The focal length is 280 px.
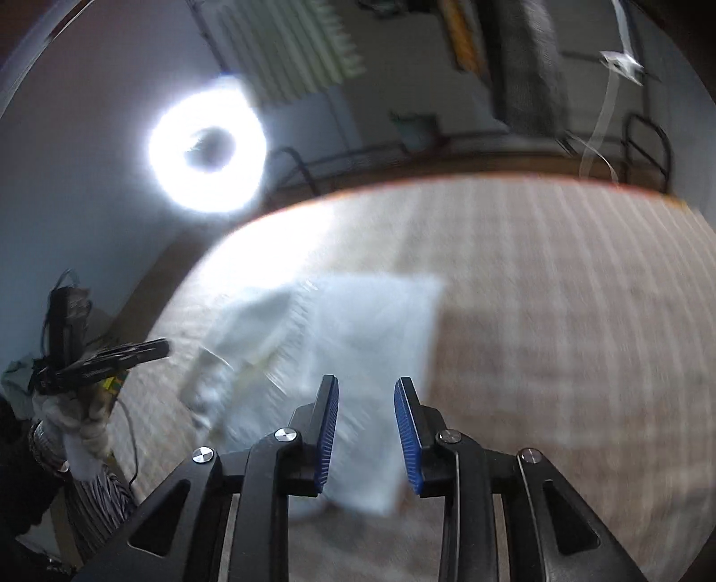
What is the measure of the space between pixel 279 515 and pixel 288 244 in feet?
1.527

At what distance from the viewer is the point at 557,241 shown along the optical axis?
25.4cm

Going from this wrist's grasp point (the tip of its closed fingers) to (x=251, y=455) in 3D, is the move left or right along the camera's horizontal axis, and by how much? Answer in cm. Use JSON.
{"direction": "left", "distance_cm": 3.2}

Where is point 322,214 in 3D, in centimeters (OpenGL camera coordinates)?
(-7.0, 17.6, -48.9)

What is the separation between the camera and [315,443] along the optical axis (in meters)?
0.077

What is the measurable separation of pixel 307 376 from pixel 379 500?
140mm

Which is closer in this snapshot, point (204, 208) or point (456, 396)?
point (456, 396)

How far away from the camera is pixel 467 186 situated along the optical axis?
38.0 centimetres

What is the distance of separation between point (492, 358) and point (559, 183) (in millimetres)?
335

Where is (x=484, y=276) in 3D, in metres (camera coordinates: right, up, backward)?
(0.131, 0.035, -0.266)

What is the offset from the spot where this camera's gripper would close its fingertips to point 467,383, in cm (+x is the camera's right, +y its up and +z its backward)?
(8.6, -2.4, -7.6)

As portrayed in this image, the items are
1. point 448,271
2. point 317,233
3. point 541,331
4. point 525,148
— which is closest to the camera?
point 541,331

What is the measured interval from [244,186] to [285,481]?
0.647 meters

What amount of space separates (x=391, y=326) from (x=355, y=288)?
7.2 cm

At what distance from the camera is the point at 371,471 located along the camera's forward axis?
187mm

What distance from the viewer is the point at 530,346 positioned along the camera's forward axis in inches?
7.87

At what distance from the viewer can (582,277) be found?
212 mm

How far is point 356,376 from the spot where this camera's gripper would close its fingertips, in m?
0.122

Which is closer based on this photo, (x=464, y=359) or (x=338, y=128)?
(x=464, y=359)

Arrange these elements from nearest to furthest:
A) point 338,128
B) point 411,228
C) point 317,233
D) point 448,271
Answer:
point 448,271, point 411,228, point 317,233, point 338,128

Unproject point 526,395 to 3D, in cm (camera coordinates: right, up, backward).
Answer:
(13.0, -6.8, -17.8)

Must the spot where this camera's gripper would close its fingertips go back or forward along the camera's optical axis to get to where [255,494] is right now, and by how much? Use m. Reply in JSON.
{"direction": "back", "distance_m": 0.078}

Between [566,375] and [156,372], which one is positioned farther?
[156,372]

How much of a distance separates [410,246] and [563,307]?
20.1cm

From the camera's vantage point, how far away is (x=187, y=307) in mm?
520

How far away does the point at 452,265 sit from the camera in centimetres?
29.3

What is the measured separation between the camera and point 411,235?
13.92 inches
